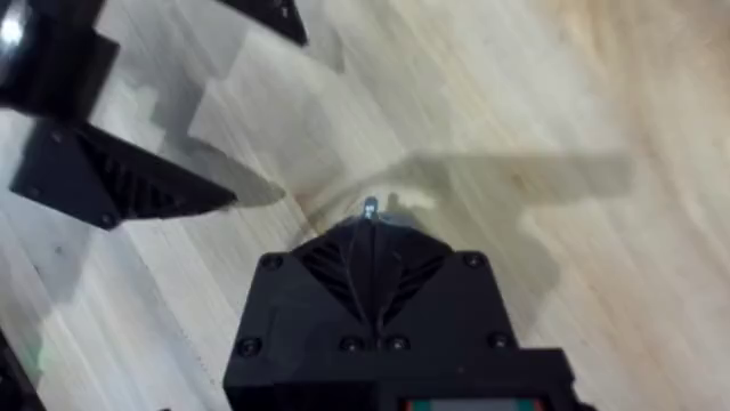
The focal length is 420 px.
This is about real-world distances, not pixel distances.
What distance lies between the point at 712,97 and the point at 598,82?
0.071 metres

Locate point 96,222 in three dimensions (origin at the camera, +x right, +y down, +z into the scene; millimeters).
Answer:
(-142, 12, 216)

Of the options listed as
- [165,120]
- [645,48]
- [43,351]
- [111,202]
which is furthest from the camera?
[43,351]

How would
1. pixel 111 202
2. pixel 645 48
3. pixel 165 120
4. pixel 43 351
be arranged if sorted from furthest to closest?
pixel 43 351
pixel 165 120
pixel 645 48
pixel 111 202

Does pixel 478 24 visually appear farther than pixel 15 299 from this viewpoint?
No

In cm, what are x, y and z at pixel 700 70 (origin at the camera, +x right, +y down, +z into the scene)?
(21.8, -8.5, 27.4)

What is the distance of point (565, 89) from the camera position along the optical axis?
0.288 m

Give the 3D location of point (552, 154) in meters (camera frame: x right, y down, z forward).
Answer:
(0.127, -0.031, 0.291)

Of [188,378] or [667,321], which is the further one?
[188,378]

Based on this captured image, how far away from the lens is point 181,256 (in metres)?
0.336

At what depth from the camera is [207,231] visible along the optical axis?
0.332m

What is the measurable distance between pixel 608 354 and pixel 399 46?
0.264 meters

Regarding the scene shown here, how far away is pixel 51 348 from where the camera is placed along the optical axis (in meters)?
0.357

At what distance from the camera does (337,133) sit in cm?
31.3

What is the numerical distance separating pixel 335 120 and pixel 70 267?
259 millimetres

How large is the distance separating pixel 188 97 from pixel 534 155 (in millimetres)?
266

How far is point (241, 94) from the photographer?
32.3 cm

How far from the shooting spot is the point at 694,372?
28.4 cm

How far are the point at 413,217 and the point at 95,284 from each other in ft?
0.890

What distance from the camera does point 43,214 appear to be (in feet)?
1.160

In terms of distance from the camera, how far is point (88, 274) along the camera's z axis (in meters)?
0.349

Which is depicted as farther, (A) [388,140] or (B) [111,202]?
(A) [388,140]

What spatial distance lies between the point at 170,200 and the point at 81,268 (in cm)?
18.5
